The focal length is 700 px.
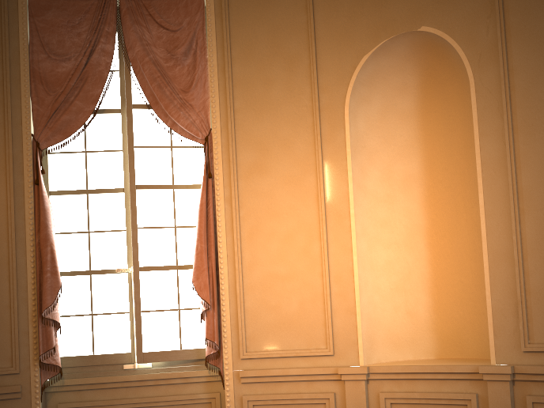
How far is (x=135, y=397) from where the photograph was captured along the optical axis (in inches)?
208

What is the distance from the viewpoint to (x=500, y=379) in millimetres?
4111

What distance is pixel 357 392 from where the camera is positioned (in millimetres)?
4689

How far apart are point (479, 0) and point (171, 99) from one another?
231 cm

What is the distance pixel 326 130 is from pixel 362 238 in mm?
815

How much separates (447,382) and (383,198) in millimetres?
1426

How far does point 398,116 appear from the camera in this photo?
5229 millimetres

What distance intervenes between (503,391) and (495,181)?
1294 mm

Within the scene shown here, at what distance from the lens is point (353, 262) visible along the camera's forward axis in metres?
4.87

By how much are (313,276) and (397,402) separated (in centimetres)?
106

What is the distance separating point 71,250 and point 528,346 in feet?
11.1

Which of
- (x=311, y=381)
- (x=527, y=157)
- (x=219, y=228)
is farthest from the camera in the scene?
(x=219, y=228)

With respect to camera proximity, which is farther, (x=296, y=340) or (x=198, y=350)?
(x=198, y=350)

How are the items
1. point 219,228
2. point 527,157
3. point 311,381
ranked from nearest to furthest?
1. point 527,157
2. point 311,381
3. point 219,228

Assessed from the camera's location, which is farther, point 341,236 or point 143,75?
point 143,75

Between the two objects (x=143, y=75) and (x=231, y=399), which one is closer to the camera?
(x=231, y=399)

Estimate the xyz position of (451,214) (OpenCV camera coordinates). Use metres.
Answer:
(1.29, 0.08, 4.98)

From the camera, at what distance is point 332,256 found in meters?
4.94

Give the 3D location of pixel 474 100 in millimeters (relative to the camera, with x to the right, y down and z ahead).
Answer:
(1289, -657, 4475)

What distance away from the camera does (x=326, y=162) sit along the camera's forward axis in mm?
5043

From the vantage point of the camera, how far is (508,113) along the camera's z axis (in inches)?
169

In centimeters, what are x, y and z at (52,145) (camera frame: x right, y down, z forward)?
(-161, -42, 533)

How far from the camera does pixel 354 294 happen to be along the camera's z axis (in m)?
4.83
